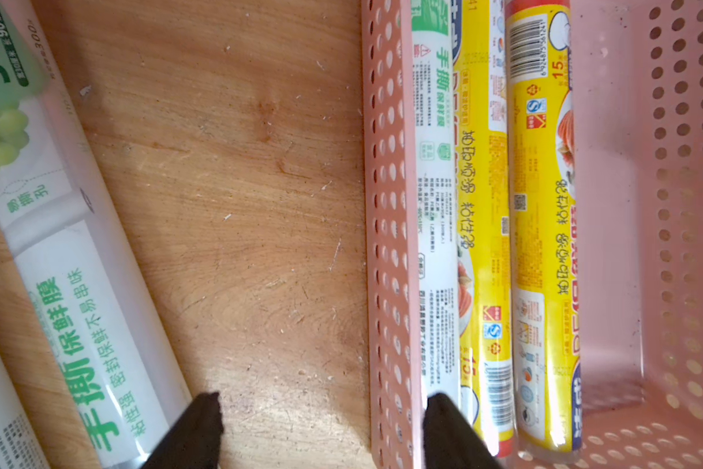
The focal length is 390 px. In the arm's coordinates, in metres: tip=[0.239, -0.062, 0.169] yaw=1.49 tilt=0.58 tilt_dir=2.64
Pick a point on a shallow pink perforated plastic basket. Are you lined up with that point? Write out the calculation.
Shallow pink perforated plastic basket: at (670, 18)
Where the gripper would land: (252, 291)
Error right in the picture ≈ 0.308 m
Error up in the picture ≈ 0.182 m
Picture right, in the arm's axes = (cos(yaw), sin(yaw)) = (cos(1.49), sin(1.49)) = (0.081, 0.997)
Picture up, in the arm's axes = (-sin(yaw), cos(yaw)) = (-0.997, 0.081)
Move = error right × picture right + error up × picture up = 0.308 × (0.081, 0.997) + 0.182 × (-0.997, 0.081) = (-0.157, 0.322) m
Goal = tip + move = (0.239, -0.062) + (-0.157, 0.322) = (0.082, 0.260) m
Distance to move = √((-0.157)² + 0.322²) = 0.358 m
Lined up (within 0.02 m)? 0.358 ≥ 0.02, so no
